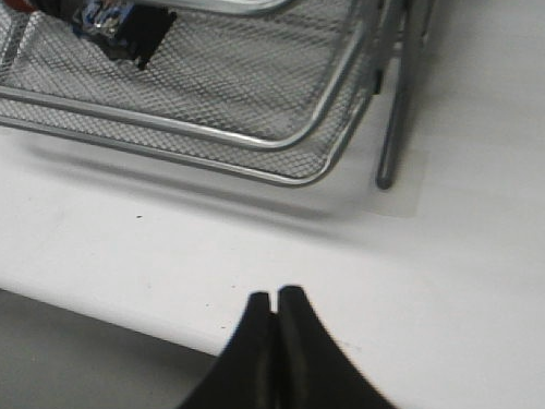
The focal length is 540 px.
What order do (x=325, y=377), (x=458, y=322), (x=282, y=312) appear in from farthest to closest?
(x=458, y=322) → (x=282, y=312) → (x=325, y=377)

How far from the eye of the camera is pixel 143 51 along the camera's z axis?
0.247 m

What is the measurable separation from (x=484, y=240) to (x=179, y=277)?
174 millimetres

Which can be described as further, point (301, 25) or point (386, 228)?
point (301, 25)

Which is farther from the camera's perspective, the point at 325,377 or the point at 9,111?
the point at 9,111

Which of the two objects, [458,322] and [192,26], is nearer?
[458,322]

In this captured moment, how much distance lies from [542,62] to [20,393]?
1.177 meters

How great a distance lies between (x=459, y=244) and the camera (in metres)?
0.296

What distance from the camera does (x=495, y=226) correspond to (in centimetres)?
29.5

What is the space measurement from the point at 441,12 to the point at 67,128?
0.246m

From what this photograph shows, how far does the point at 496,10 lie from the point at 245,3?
231mm

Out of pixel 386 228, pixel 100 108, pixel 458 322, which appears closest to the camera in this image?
pixel 100 108

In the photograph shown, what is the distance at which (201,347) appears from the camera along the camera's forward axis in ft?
1.008

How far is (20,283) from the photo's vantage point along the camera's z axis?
1.110 feet

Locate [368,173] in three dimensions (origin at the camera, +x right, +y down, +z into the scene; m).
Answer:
(0.057, -0.018, 0.319)

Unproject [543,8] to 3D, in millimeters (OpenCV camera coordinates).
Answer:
(169, -122, 334)

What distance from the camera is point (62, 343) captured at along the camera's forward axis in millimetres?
1166

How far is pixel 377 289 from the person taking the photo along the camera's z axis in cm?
29.6

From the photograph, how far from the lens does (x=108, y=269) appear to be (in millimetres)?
329

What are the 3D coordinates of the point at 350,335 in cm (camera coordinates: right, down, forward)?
(4.2, 7.0, 29.1)

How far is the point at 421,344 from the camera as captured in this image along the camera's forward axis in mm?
283

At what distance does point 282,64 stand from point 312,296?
14.9cm

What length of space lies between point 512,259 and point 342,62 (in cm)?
15.5
